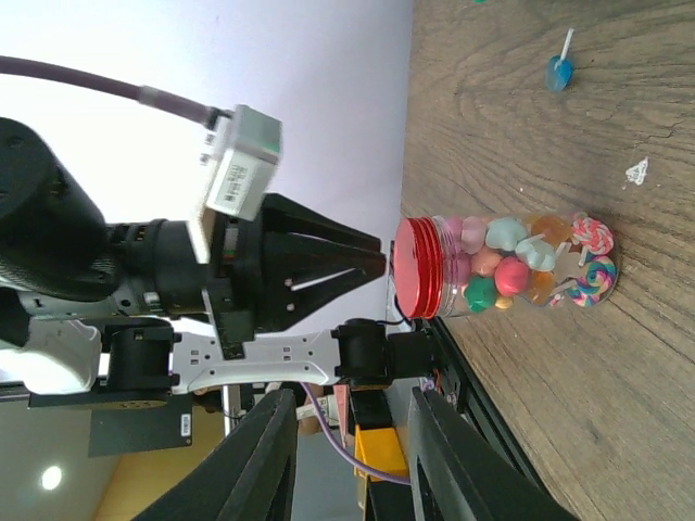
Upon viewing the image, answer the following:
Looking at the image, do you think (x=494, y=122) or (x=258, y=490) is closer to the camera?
(x=258, y=490)

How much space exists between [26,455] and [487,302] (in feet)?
11.903

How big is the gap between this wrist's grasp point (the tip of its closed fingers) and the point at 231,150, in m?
0.129

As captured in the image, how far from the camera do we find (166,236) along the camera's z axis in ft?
0.773

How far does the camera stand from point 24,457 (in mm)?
2797

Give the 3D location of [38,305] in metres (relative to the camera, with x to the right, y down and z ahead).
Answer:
(-0.171, 0.025, 0.234)

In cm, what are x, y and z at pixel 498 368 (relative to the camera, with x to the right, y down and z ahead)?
(15.1, 10.6, 41.4)

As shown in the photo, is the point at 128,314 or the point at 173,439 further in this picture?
the point at 173,439

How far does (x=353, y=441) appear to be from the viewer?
102.3 cm

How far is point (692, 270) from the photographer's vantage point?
0.677ft

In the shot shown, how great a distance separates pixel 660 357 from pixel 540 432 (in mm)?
151

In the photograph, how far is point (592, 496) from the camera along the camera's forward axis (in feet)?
0.939

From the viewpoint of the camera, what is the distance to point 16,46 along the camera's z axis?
62.9cm

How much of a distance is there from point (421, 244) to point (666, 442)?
169mm

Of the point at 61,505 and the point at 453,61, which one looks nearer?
the point at 453,61

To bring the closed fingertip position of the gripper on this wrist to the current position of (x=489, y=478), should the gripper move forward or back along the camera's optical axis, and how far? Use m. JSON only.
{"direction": "back", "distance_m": 0.038}

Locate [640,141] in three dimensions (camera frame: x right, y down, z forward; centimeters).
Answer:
(16.4, -6.6, 23.4)

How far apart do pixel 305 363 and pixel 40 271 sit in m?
0.353

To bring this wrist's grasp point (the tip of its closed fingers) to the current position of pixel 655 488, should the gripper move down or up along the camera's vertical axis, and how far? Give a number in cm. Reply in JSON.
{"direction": "down", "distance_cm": 9.3}

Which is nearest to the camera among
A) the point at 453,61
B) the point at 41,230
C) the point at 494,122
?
the point at 41,230

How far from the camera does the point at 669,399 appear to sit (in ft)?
0.732

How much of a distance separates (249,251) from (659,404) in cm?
23.7

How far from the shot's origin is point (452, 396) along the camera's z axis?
1.692 feet

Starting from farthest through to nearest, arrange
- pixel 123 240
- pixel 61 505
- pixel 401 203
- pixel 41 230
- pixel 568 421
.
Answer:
pixel 61 505, pixel 401 203, pixel 568 421, pixel 123 240, pixel 41 230

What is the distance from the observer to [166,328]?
18.33 inches

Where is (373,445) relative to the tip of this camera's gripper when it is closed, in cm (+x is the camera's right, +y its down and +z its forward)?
(5.3, 32.9, 73.3)

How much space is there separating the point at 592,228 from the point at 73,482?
4.069m
